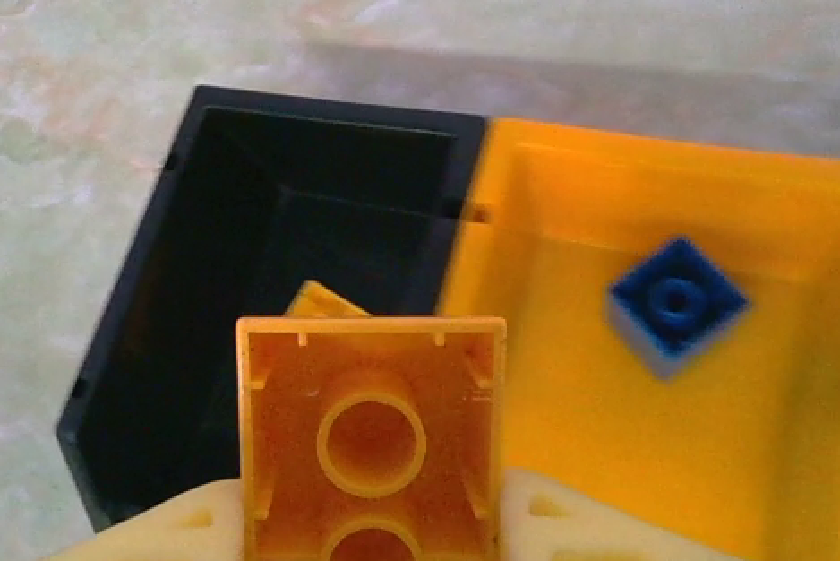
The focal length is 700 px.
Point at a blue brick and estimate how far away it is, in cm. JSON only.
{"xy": [676, 302], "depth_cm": 23.1}
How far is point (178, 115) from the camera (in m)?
0.381
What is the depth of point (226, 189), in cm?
29.3
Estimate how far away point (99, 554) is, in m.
0.072
